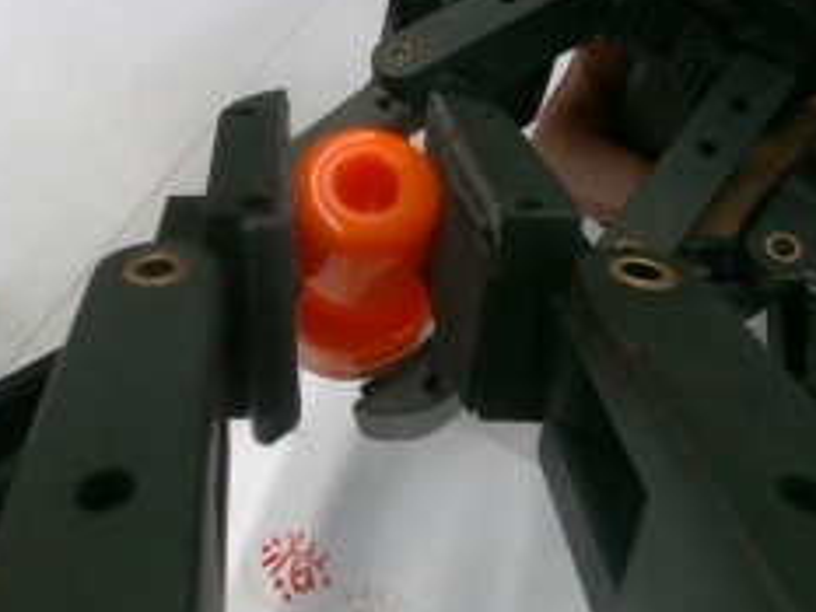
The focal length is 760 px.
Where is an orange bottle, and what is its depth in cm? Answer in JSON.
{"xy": [362, 176], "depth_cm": 9.9}
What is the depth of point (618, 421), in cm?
6.6
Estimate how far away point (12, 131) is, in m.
0.248
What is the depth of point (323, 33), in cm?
32.3
